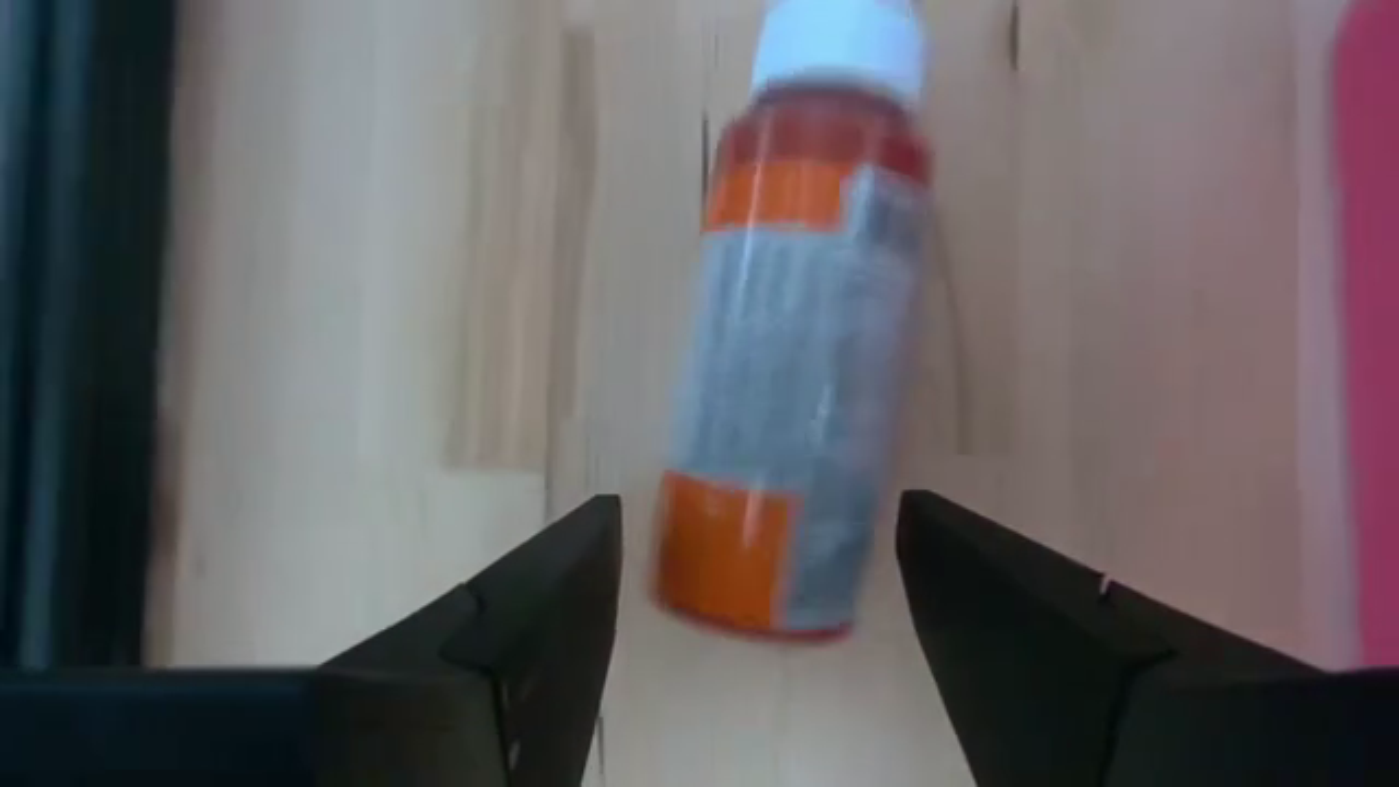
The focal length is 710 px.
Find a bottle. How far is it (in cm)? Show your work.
Pixel: (774, 479)
Edge pixels: (698, 295), (908, 330)
Size in the image = √((908 - 698)² + (330 - 295)²) = 213 px
Physical size ≈ 3.0 cm
Depth = focal length × physical size / size in the image = 710 × 3.0 / 213 = 10.0 cm
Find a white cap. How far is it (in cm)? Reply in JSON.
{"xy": [853, 42], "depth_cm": 10.0}
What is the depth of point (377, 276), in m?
0.150
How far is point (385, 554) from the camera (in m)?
0.147
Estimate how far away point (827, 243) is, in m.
0.097
